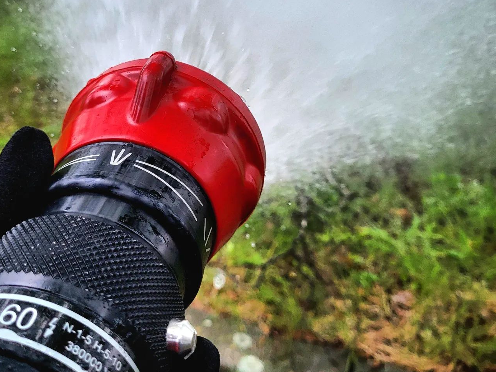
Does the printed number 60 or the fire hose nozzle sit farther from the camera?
the fire hose nozzle
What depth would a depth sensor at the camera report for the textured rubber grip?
roughly 0.262 m
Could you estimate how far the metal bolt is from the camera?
roughly 0.267 m
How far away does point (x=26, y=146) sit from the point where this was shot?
roughly 0.311 m
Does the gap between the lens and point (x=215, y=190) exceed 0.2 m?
yes
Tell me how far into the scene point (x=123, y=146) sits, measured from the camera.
roughly 0.322 m
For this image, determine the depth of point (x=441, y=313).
roughly 0.467 m
